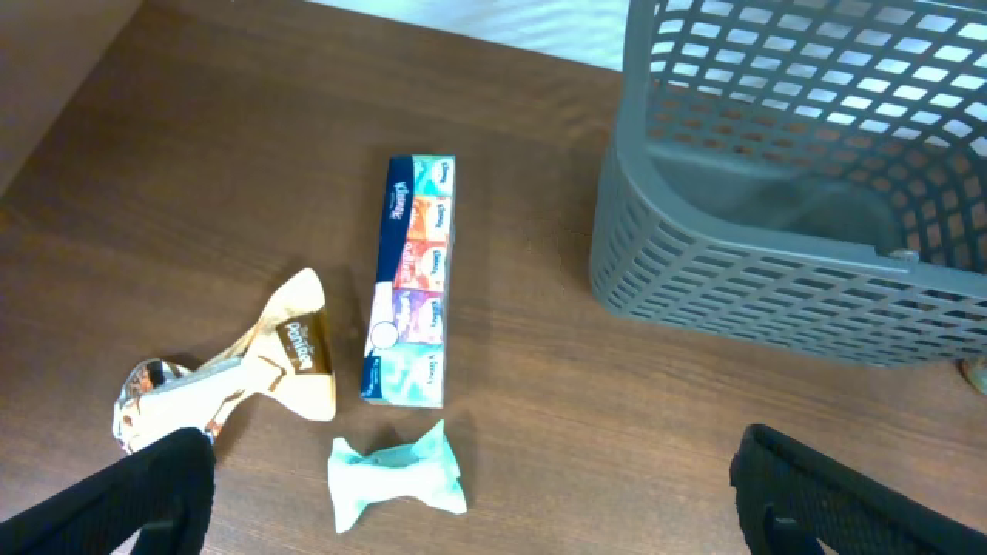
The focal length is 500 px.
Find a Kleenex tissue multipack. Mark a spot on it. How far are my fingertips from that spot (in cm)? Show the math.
Where the fingertips would meet: pixel (490, 455), depth ≈ 9.5 cm
Kleenex tissue multipack: pixel (406, 336), depth ≈ 47.0 cm
Ahead = object depth - fingertip depth = 47.0 - 9.5 = 37.5 cm
Right of the fingertips ≈ -8.2 cm
Down from the fingertips ≈ 2.1 cm
Distance = √(ahead² + right² + down²) = √(37.5² + (-8.2)² + 2.1²) = 38.4 cm
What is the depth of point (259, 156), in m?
0.601
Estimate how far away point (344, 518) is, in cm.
44.5
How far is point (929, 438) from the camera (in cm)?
52.9
